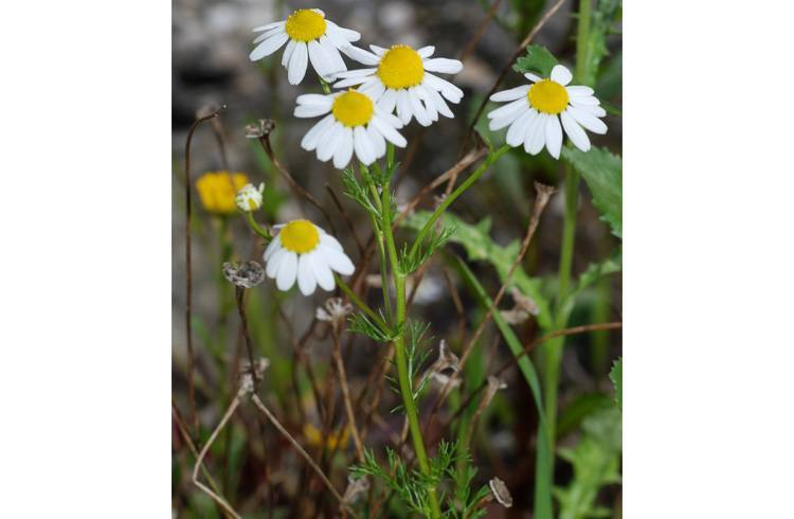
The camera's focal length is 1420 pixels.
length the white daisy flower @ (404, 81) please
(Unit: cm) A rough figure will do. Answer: 2 cm
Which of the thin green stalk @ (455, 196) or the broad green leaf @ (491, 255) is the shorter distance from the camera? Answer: the thin green stalk
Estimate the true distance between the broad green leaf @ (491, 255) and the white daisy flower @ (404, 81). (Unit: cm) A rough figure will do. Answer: 10 cm
